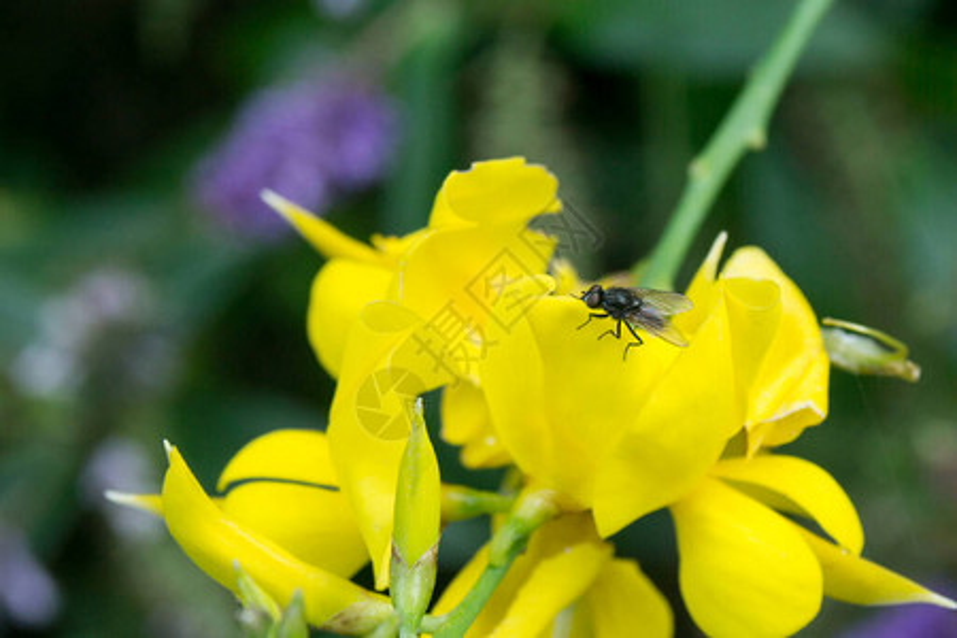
Input: Could you estimate how far the fly wing @ column 664, row 300 is from the camera? Answer in a sentence.
Output: From the lens, the fly wing @ column 664, row 300 is about 5 inches away.
